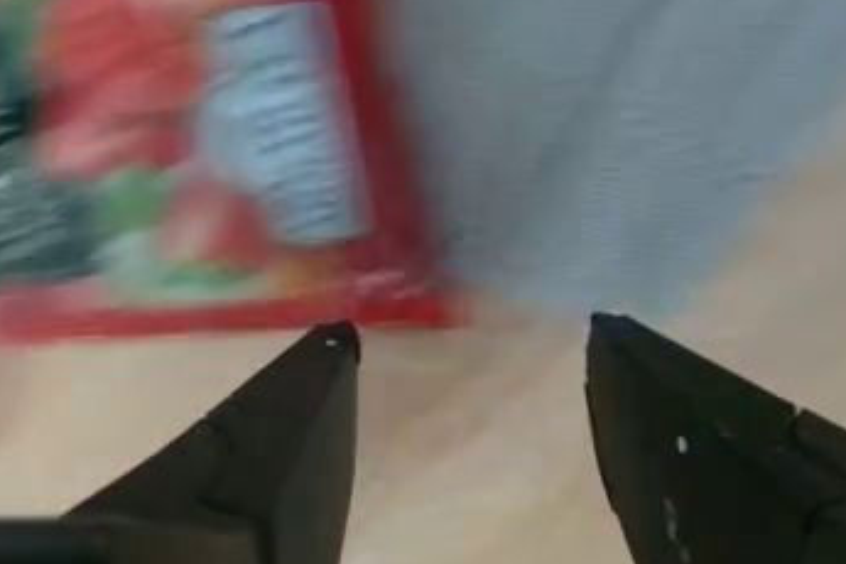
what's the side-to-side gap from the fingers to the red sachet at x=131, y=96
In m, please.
left: 0.046

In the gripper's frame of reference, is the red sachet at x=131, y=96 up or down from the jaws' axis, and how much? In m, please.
up: 0.031

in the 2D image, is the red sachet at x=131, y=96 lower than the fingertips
no

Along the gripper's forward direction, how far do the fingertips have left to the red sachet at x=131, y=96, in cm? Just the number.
1.0

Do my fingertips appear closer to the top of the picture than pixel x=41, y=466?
yes

